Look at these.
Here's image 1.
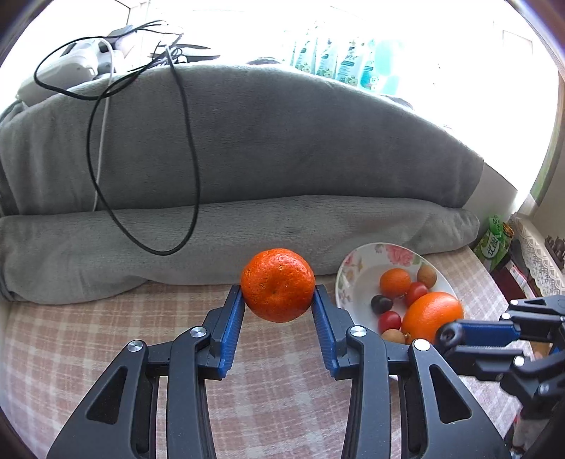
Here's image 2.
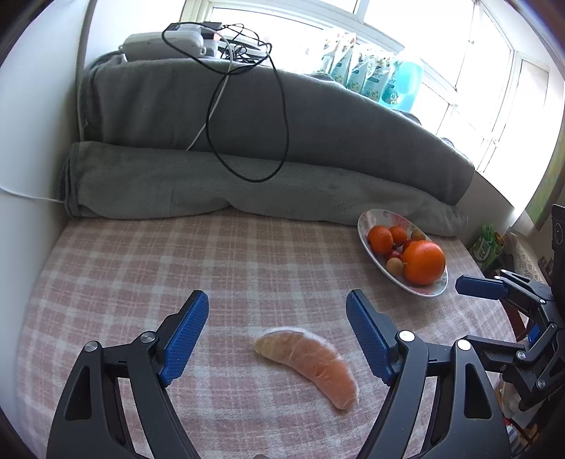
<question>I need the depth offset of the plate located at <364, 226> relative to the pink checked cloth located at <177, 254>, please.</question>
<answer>8.5 centimetres</answer>
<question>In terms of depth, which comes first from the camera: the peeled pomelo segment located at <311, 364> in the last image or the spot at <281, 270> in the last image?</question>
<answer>The peeled pomelo segment located at <311, 364> in the last image</answer>
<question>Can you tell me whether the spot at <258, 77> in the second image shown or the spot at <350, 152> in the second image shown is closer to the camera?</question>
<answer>The spot at <258, 77> in the second image shown</answer>
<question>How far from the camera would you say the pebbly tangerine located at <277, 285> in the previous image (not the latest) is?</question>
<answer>10.5 centimetres</answer>
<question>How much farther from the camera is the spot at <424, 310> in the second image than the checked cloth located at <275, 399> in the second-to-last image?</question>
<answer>11.0 centimetres</answer>
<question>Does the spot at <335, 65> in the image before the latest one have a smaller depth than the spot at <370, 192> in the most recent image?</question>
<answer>No</answer>
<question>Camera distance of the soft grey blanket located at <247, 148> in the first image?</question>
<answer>18.4 centimetres</answer>
